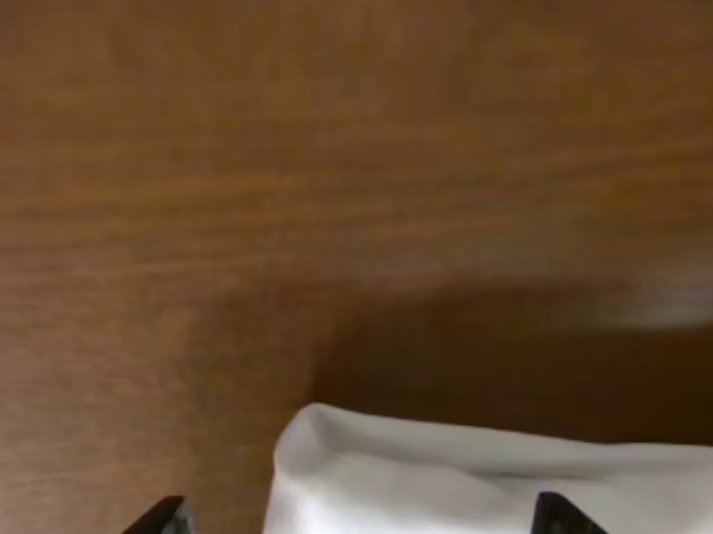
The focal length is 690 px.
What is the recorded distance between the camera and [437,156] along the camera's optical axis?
0.183 metres

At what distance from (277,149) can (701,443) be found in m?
0.161

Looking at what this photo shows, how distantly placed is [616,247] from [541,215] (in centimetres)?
2.6

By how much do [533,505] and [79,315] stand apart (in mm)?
127

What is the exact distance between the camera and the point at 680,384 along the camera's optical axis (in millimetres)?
210

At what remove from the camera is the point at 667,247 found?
0.657 feet

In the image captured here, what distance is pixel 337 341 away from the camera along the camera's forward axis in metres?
0.189

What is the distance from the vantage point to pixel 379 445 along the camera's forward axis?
18.5 centimetres

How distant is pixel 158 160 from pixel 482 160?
83mm

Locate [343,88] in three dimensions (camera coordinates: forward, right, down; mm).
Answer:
(176, -3, -45)

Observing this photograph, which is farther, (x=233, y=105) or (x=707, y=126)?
(x=707, y=126)

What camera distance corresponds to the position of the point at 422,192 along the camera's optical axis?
0.605ft

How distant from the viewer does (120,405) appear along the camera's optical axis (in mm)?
182

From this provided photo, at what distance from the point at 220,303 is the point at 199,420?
3.3 cm

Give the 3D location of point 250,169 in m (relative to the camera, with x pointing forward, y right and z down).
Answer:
(0.176, -0.027, -0.025)

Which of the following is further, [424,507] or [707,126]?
[707,126]

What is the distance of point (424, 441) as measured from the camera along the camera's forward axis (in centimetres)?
19.0

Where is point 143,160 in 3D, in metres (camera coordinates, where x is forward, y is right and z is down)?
(0.171, -0.052, -0.026)

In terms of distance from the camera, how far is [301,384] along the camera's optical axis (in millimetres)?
190

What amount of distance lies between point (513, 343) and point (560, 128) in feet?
0.201

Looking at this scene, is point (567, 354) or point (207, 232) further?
point (567, 354)
